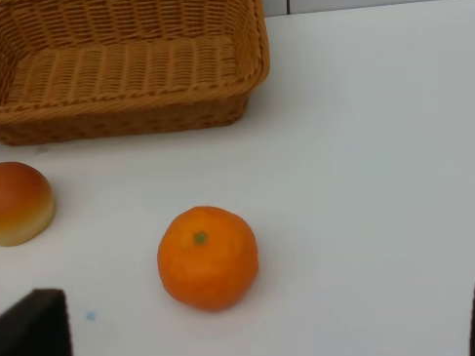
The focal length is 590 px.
[INFO] lateral correction for the orange: Left
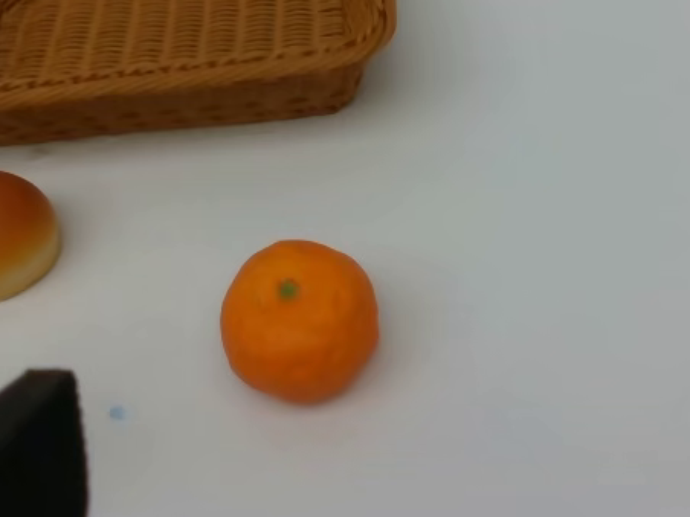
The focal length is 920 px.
[INFO] lateral correction for the orange: Left
